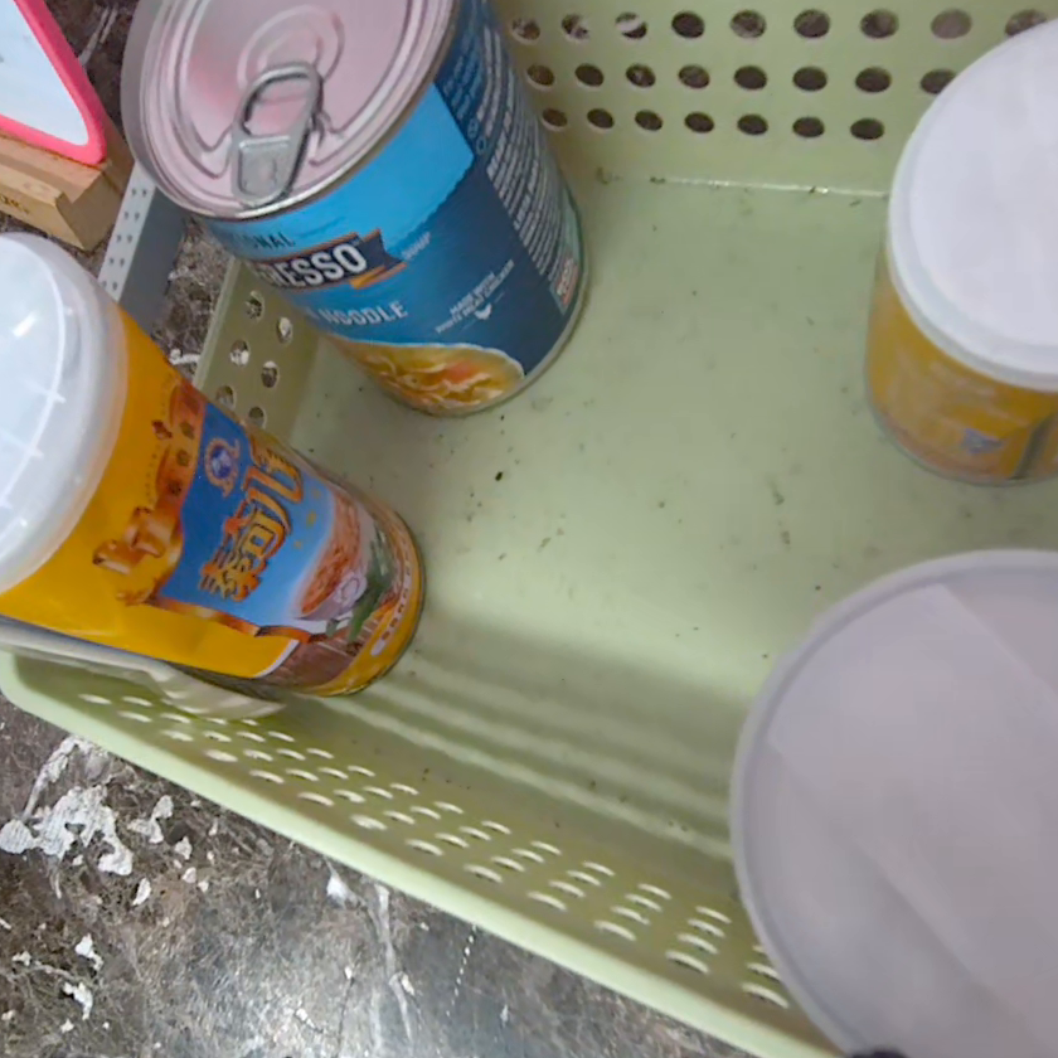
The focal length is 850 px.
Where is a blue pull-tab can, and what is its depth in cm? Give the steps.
Position in the image: (348, 131)
Endpoints: (183, 208), (518, 78)
Size in the image = sqrt((518 - 183)**2 + (208 - 78)**2) = 359 px
Real size ~ 8.0 cm
Depth = focal length * real size / size in the image = 850 * 8.0 / 359 = 18.9 cm
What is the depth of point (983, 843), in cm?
10.4
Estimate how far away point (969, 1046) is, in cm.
10.3
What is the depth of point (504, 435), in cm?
27.3
